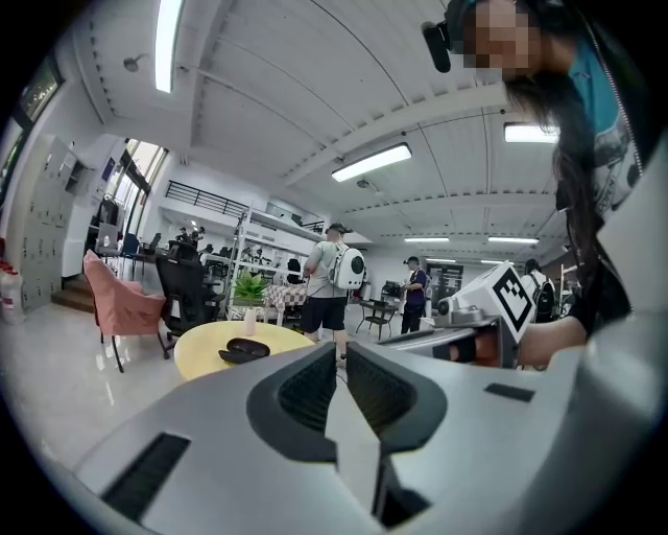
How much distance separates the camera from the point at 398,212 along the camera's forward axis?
330.5cm

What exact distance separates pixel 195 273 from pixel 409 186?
3.27 metres

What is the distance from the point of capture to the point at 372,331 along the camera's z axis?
11.073 ft

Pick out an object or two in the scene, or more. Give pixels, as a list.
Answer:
- pink chair (119, 303)

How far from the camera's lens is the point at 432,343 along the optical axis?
0.356 feet

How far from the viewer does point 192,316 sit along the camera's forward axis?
1.07m

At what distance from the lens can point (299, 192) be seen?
10.900ft

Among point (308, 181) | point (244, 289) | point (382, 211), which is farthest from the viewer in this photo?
point (382, 211)

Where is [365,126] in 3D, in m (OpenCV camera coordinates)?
(0.353, -1.678, 1.518)

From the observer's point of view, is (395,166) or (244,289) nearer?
(244,289)

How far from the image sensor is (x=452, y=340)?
109mm

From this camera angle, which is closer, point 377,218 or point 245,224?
point 245,224

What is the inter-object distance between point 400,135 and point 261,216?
2394mm

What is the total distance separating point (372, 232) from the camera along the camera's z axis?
202.16 inches

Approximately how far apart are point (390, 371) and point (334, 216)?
4.22m

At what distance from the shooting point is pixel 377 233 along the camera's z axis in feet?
16.91

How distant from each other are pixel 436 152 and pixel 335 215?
9.282ft

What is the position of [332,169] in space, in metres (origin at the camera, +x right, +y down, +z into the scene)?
(-0.072, -1.700, 2.528)
